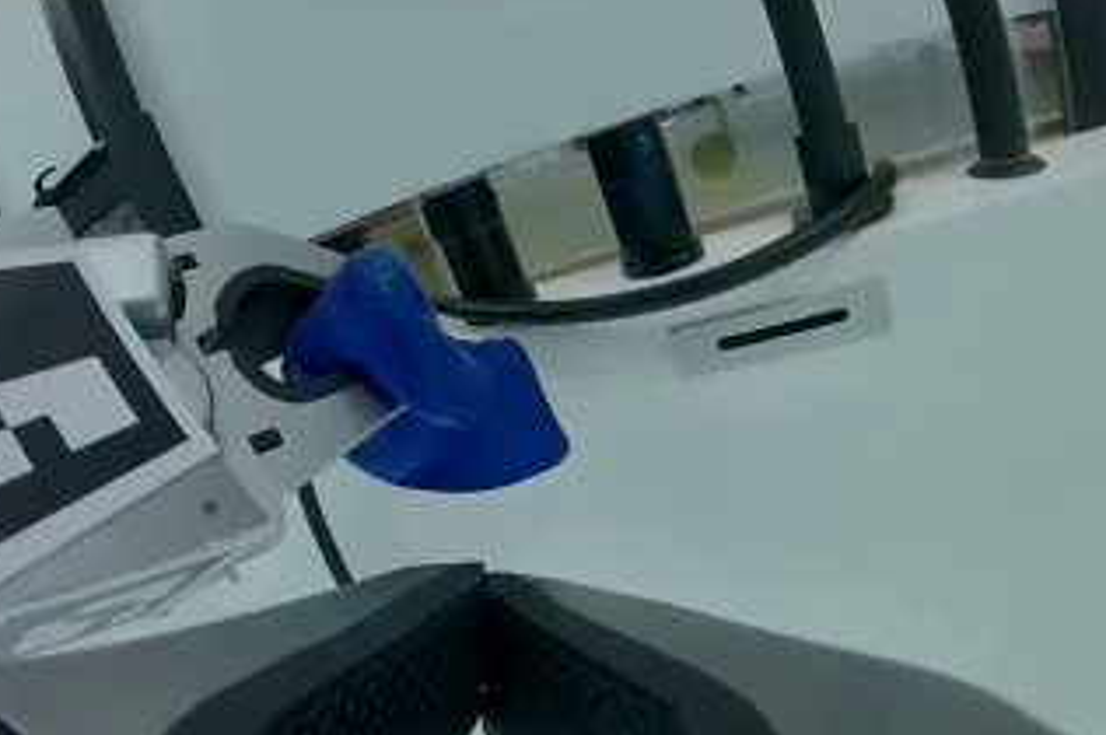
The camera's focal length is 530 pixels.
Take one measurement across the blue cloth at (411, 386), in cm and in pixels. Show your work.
Actual span: about 10.8 cm
Edges: (308, 309), (529, 475)
Span in pixels = sqrt((529 - 308)^2 + (475 - 309)^2) = 276 px
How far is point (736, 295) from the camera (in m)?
0.251
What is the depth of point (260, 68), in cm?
83.2
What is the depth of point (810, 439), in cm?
25.2
